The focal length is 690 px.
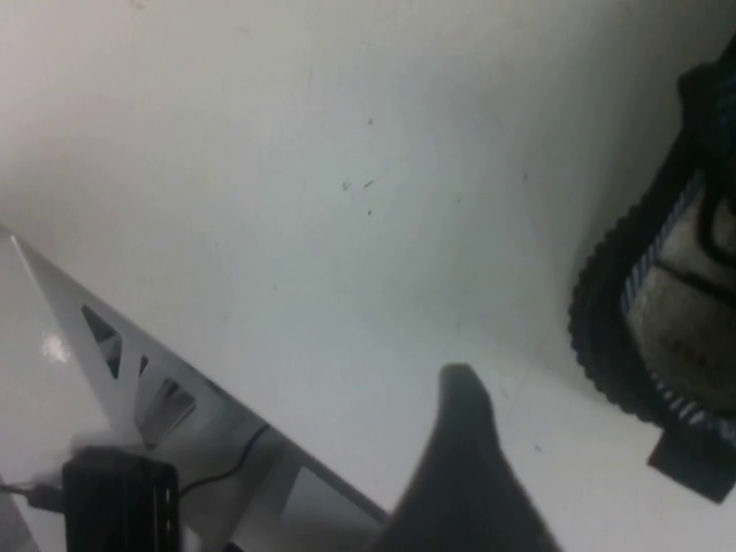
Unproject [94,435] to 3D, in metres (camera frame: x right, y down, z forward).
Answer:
(-0.172, 0.099, 0.455)

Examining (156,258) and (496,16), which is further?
(156,258)

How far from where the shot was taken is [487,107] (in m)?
0.295

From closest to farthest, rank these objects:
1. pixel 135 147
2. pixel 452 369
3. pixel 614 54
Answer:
1. pixel 614 54
2. pixel 452 369
3. pixel 135 147

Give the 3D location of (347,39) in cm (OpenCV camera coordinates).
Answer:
(-0.5, -11.0, 31.3)

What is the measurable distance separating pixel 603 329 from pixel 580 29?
12.4 cm

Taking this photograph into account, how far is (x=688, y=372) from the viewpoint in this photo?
26.4cm

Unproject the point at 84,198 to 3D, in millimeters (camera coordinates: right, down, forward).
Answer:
(-148, -46, 377)

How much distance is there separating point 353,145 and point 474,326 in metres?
0.099

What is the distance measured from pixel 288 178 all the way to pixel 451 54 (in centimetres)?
9.4

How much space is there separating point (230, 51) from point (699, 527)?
29.7cm

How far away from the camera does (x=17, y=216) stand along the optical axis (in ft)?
1.298

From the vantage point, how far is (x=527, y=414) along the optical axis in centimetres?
30.6

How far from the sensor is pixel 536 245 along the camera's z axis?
11.62 inches

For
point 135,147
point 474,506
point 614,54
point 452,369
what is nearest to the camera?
point 474,506

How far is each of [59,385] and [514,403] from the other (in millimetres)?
302

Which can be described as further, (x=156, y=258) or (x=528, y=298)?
(x=156, y=258)

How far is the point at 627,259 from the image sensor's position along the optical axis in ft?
0.729

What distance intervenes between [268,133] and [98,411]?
23.3cm

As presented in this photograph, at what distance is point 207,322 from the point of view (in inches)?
14.16

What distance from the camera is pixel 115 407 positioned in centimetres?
45.0

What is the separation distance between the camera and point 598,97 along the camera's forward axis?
0.917 ft

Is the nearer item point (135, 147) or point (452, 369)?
point (452, 369)
